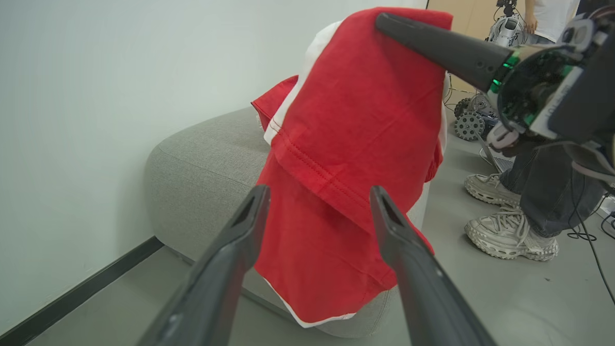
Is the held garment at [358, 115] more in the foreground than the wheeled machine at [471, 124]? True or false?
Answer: True
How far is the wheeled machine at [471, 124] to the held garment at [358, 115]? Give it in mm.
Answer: 1700 millimetres
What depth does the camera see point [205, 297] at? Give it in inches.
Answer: 2.5 inches
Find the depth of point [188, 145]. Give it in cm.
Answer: 48.8 centimetres
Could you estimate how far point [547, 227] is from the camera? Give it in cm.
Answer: 64.6 centimetres
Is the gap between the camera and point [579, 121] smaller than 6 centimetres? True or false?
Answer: False
